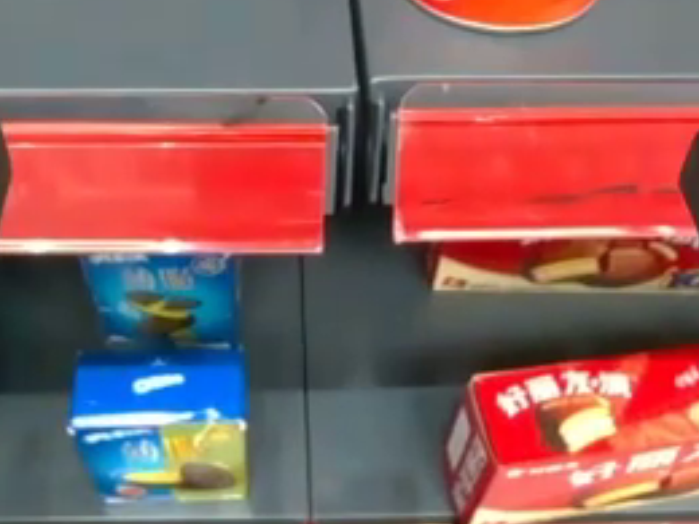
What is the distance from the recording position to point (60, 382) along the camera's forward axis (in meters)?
0.602

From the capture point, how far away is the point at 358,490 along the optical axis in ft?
1.914

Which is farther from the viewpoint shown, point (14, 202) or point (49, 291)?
point (49, 291)

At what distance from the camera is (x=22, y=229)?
0.817 feet

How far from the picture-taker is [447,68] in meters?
0.246

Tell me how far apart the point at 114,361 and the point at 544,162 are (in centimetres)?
31.7

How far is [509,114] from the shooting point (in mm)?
241

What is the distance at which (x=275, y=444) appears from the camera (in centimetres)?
59.5

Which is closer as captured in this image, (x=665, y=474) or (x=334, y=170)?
(x=334, y=170)

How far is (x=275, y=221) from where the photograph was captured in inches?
10.05

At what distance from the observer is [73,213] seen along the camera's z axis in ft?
0.816

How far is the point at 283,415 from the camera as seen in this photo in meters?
0.605

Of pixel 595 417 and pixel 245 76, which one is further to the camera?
pixel 595 417

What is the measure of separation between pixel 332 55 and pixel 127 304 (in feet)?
1.178

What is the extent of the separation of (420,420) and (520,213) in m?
0.370

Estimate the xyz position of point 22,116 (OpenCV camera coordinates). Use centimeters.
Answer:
(-9.2, -4.1, 23.8)

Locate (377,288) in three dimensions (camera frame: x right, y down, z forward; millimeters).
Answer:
(20, 19, 657)

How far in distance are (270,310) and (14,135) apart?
16.42 inches

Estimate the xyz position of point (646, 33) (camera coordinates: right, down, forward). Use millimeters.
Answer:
(86, -67, 257)

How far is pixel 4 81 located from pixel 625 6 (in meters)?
0.183

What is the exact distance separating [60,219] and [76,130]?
0.094 feet
